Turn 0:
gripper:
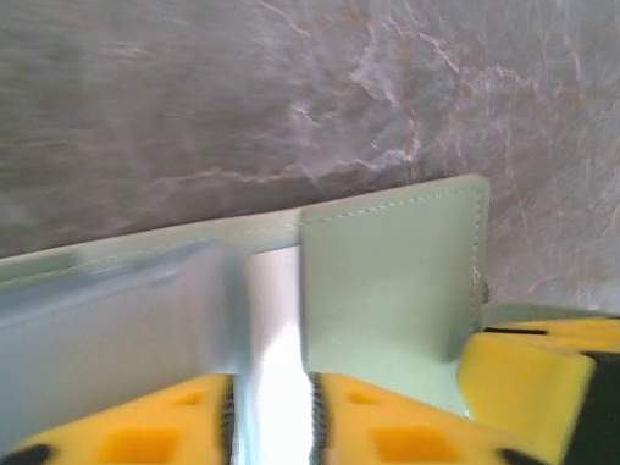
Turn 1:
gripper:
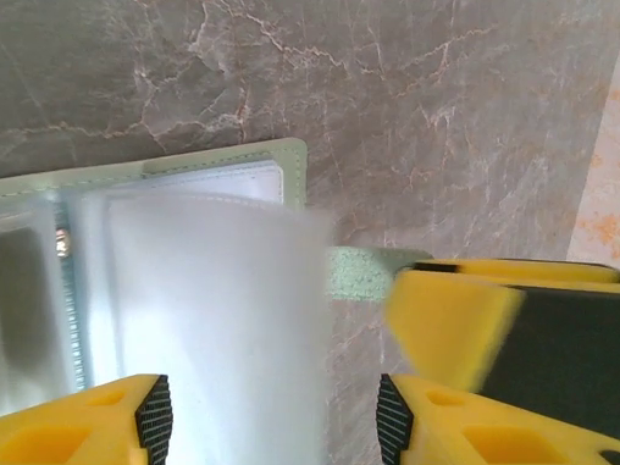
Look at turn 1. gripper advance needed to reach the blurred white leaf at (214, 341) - 2 inches
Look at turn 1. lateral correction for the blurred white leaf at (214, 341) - left
